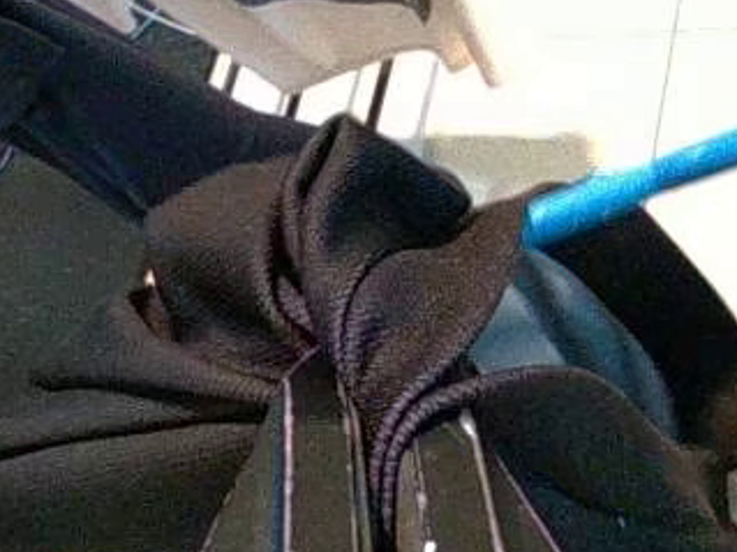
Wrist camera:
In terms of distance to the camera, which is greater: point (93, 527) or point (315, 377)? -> Farther: point (93, 527)
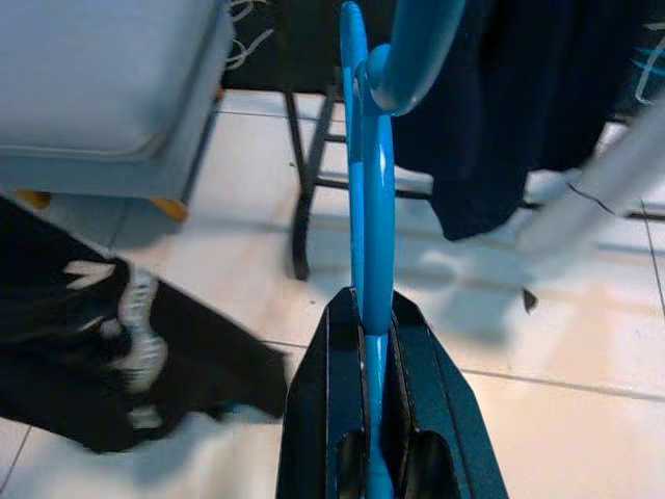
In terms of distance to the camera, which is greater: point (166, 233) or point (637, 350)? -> Farther: point (166, 233)
